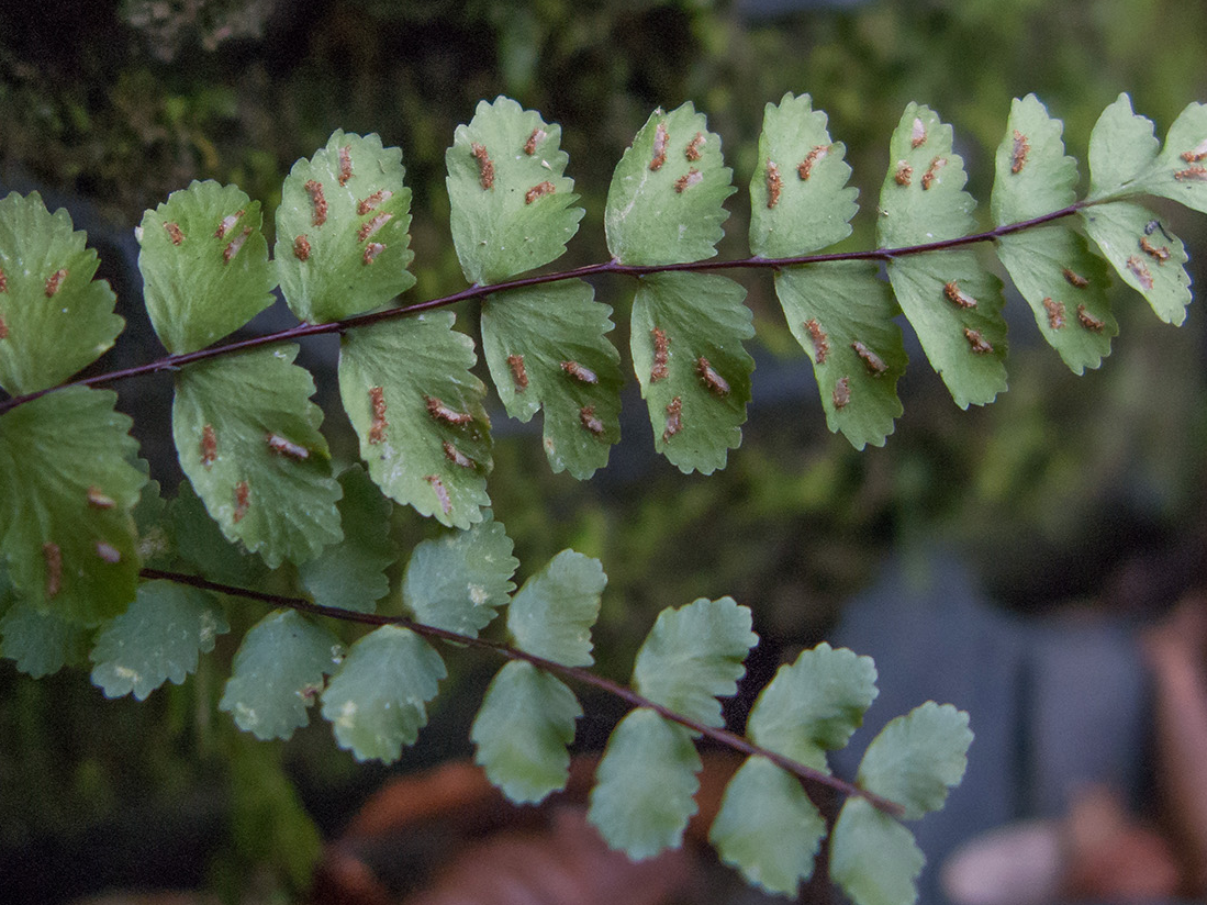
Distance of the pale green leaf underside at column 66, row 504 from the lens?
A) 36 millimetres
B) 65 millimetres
B) 65 millimetres
